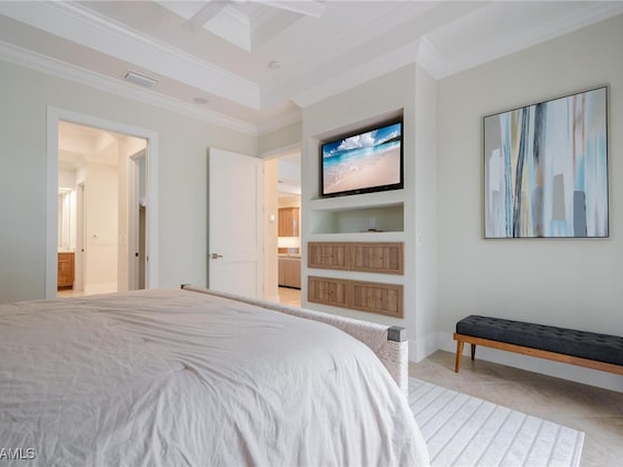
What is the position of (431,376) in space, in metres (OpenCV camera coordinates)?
(0.96, 1.14, 2.54)

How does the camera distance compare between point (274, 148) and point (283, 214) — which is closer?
point (274, 148)

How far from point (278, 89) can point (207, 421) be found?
3799mm

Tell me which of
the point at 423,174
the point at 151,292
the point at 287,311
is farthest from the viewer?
the point at 423,174

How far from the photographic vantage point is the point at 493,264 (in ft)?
9.52

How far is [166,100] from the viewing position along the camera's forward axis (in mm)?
3712

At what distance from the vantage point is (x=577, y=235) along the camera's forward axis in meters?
2.42

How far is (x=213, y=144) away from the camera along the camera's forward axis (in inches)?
167

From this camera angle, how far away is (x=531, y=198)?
263 centimetres

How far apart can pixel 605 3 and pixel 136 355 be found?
3617mm

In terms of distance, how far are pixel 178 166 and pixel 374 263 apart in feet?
8.57

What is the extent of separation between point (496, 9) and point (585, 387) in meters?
2.91

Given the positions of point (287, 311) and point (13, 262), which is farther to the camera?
point (13, 262)

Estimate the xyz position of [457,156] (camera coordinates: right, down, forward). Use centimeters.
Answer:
(143, -76, 311)

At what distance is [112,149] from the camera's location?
5764mm

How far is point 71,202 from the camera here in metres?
7.42

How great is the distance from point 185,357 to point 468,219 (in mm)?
2867

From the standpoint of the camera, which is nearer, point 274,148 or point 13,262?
point 13,262

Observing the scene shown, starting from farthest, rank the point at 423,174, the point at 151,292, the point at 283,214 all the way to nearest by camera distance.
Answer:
the point at 283,214 > the point at 423,174 > the point at 151,292

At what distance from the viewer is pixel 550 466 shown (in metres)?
1.50

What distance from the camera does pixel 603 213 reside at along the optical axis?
7.61ft

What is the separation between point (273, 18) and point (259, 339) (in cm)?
297

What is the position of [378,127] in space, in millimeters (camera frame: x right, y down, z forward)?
(694, -1090, 3270)
